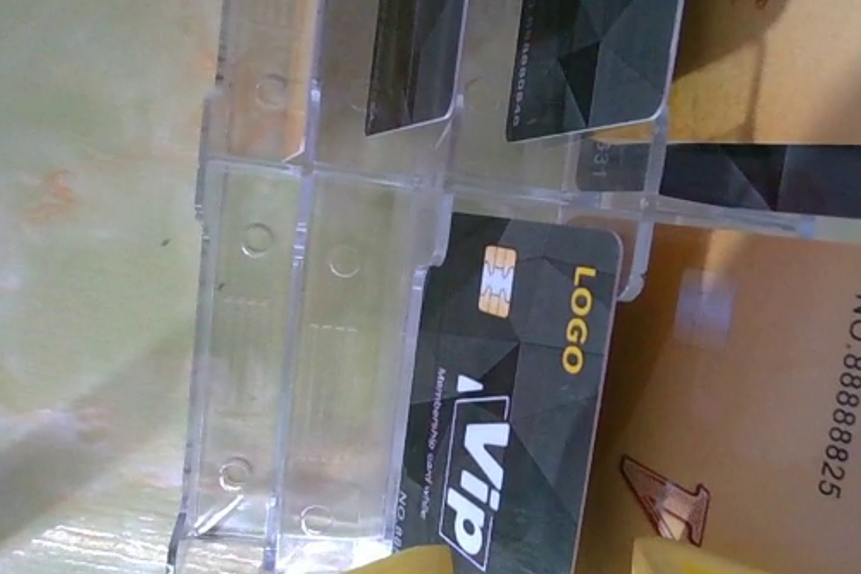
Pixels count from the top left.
<question>In a horizontally flipped copy of this image, which side of the black VIP card at <526, 395> would the tan-gold card at <784, 412> be on, left or right? Return JSON.</question>
<answer>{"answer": "left"}</answer>
<question>In a right-to-left scan of the image, is the tan-gold card at <784, 412> met after or before the midpoint? Return JSON.</question>
<answer>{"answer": "before"}</answer>
